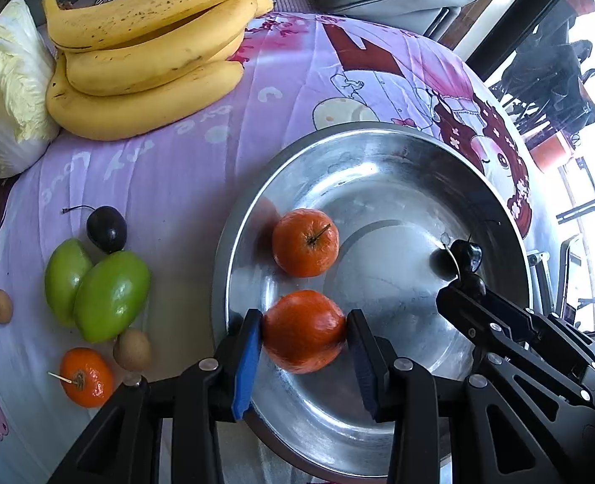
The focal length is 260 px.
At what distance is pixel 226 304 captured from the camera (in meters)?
0.112

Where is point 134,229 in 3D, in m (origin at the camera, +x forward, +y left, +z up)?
(0.140, 0.104, 0.009)

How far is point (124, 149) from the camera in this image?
0.154 metres

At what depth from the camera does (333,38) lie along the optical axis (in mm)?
233

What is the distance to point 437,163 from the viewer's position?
0.560ft

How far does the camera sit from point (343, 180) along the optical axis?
16.8 centimetres

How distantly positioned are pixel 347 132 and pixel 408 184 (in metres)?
0.068

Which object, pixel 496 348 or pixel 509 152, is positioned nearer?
pixel 496 348

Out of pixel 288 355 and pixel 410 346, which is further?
pixel 410 346

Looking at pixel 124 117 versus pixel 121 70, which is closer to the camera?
pixel 121 70

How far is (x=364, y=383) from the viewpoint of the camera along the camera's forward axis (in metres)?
0.080

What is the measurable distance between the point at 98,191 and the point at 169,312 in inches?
4.09

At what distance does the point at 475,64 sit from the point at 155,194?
94.5cm

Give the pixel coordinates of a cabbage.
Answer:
(5, 92)

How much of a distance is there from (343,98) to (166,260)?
0.190m

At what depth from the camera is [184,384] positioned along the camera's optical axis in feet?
0.213

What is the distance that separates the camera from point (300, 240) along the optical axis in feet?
0.425

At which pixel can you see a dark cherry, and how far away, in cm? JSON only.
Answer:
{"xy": [106, 229], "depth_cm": 11.7}

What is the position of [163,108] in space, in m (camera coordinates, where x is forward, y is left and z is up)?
(0.153, 0.099, 0.099)

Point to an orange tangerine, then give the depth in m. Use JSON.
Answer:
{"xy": [304, 330], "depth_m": 0.101}

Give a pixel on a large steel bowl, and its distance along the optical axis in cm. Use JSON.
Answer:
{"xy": [388, 159], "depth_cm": 17.1}
